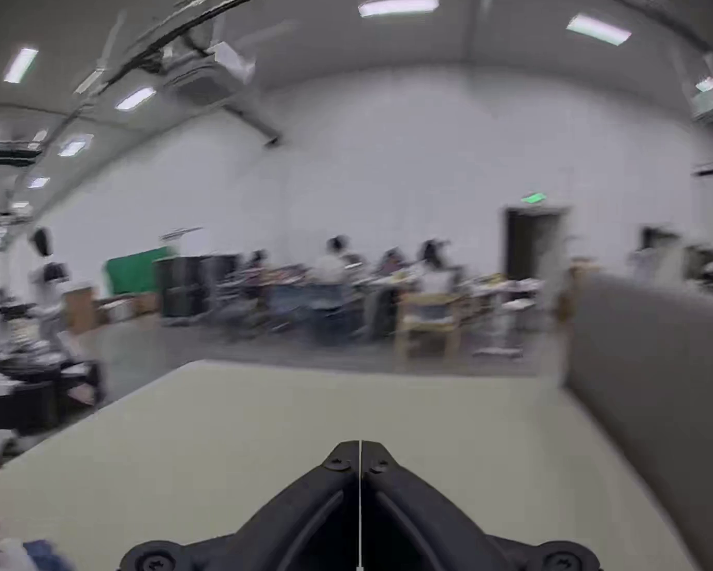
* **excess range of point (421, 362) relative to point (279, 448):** 215 cm
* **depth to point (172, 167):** 705 cm
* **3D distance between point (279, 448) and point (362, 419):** 31 cm
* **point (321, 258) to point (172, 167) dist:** 689 cm
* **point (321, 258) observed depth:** 335 cm
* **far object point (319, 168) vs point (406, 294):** point (319, 168)
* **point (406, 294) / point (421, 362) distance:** 74 cm
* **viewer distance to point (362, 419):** 94 cm
